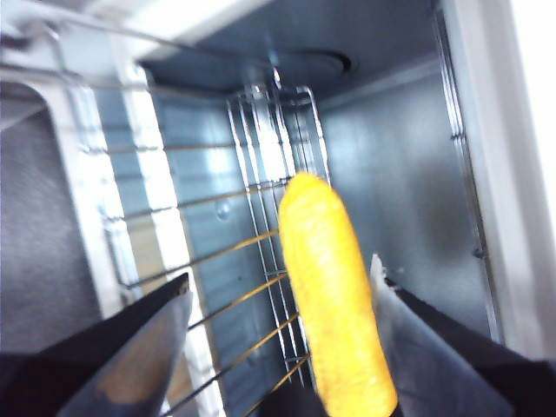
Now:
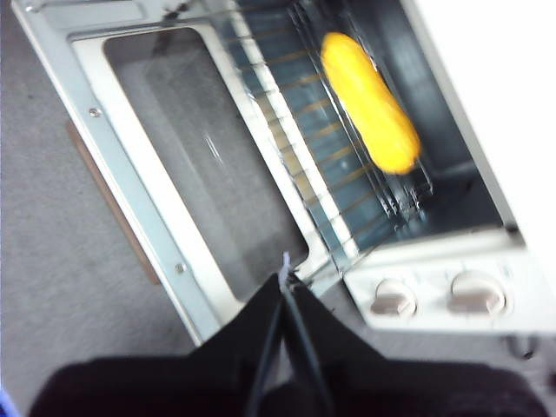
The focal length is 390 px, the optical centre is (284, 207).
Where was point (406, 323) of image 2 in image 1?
out of view
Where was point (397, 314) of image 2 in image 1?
out of view
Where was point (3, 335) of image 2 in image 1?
out of view
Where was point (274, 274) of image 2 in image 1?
on the gripper
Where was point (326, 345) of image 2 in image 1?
on the gripper
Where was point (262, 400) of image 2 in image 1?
on the gripper
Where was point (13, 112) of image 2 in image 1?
out of view
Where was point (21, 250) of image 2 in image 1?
out of view
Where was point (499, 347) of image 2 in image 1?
out of view
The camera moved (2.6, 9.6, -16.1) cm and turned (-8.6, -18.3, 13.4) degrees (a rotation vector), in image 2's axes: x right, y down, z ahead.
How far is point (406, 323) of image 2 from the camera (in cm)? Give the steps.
Same point in image 1: out of view, so can't triangulate
Estimated depth ≈ 35.6 cm
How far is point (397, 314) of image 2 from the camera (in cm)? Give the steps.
Same point in image 1: out of view, so can't triangulate
Estimated depth ≈ 34.6 cm
